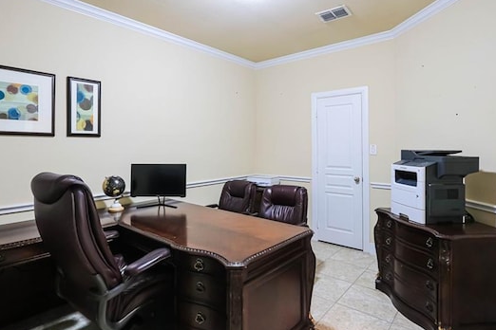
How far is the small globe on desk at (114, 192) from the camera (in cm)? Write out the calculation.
Edge pixels: (113, 175), (113, 212)
True size ~ 34.9 cm
Size in pixels = 212 - 175 = 37 px
Focal length ~ 280 px
Distance from the camera = focal length * true size / size in pixels = 280 * 34.9 / 37 = 264.1 cm
